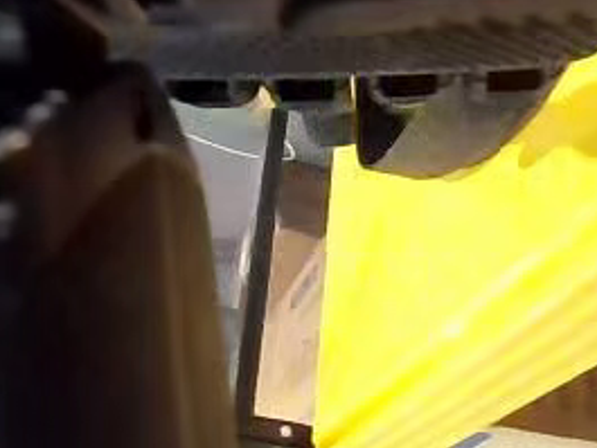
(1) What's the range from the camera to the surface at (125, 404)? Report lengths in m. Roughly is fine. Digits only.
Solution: 0.06
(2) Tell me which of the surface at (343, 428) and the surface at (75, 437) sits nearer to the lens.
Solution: surface at (75, 437)
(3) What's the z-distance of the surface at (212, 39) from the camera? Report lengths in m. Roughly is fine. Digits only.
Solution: 0.07
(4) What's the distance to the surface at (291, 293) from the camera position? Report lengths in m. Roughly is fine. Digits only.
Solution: 0.50
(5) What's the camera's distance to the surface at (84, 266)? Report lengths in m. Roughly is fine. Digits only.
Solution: 0.05
